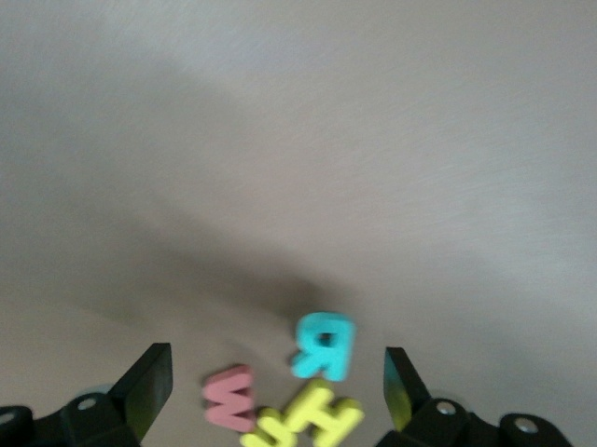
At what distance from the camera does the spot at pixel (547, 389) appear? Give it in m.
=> About 0.194 metres from the camera.
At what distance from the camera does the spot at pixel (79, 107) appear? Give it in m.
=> About 0.160 metres from the camera.
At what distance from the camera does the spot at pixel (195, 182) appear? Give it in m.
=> About 0.168 metres from the camera.
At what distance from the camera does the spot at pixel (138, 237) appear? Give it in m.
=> About 0.173 metres from the camera.
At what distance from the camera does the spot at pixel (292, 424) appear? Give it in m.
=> About 0.190 metres from the camera.
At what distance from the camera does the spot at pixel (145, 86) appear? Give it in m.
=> About 0.158 metres from the camera.
